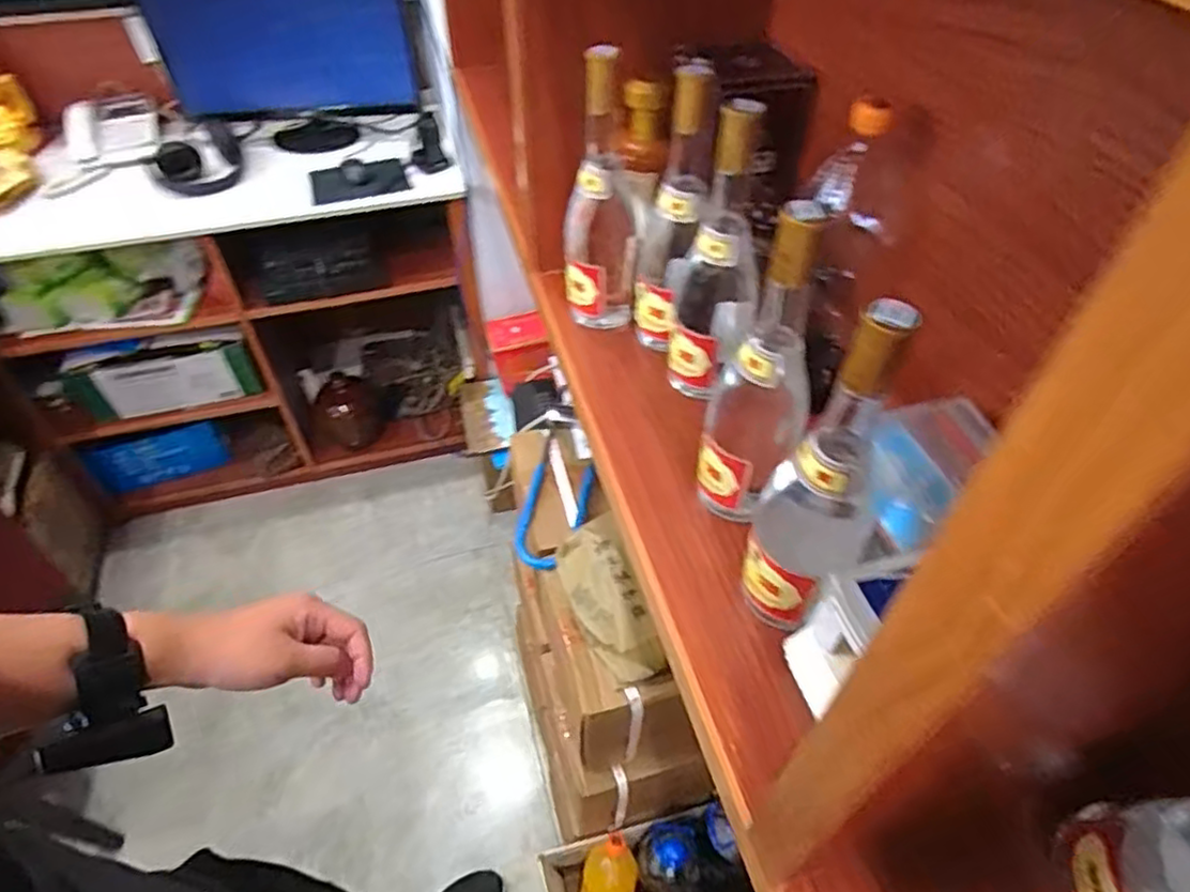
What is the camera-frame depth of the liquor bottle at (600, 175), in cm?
69.1
